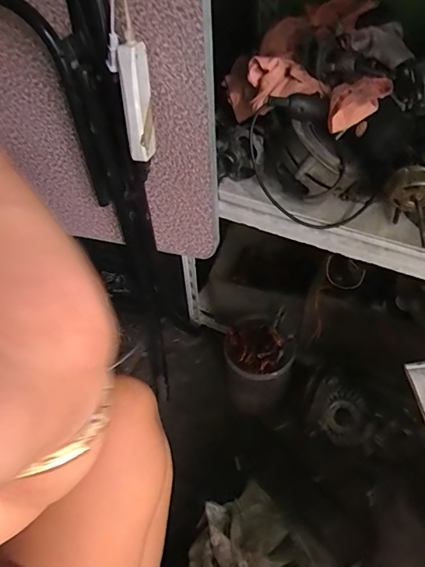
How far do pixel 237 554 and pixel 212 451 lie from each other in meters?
0.238

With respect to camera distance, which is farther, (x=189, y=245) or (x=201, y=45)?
(x=189, y=245)

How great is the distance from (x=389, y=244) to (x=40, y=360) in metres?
0.622

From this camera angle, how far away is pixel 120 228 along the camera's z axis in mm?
765

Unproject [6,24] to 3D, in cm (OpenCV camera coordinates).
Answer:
(-26.4, -33.2, 56.4)

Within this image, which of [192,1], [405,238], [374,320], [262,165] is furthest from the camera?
[374,320]

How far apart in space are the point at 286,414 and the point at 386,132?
560mm

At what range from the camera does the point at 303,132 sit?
2.102ft

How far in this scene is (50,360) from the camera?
113 millimetres

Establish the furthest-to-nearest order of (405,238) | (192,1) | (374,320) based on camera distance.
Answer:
(374,320)
(405,238)
(192,1)

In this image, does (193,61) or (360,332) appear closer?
(193,61)

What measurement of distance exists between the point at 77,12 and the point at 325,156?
366 millimetres

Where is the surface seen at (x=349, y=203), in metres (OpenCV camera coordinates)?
(0.218, -0.126, 0.697)

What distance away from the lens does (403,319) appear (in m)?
0.799

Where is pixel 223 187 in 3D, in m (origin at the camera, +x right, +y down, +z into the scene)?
(0.019, -0.165, 0.753)

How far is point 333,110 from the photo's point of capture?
2.044 ft

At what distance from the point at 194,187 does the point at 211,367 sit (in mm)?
459

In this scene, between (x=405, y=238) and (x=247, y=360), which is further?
(x=247, y=360)

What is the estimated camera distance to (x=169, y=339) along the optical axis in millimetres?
1064

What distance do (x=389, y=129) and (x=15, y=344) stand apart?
68.3 centimetres

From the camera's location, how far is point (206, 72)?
534mm

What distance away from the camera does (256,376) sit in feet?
2.612

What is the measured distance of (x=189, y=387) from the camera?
95.4 centimetres
